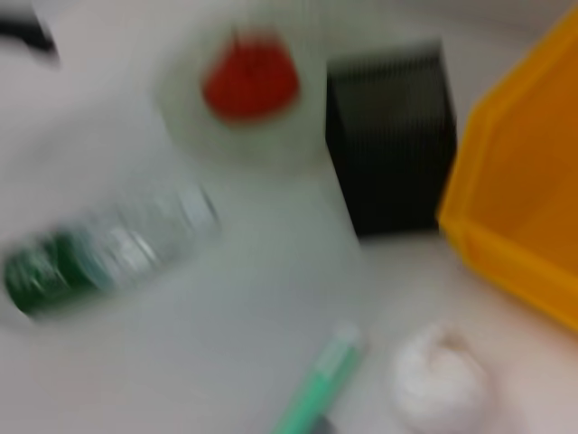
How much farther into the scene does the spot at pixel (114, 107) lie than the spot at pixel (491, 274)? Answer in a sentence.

Along the optical axis, the spot at pixel (114, 107) is offset behind the spot at pixel (491, 274) by 24.2 cm.

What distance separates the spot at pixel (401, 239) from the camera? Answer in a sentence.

Judging by eye, the spot at pixel (401, 239) is 36.8 cm from the camera.

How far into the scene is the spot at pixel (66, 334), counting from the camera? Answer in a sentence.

The z-distance from the camera to the spot at pixel (66, 334) is 39.0 cm.

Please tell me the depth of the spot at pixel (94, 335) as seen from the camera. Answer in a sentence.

In camera coordinates, the spot at pixel (94, 335) has a depth of 38.3 cm.

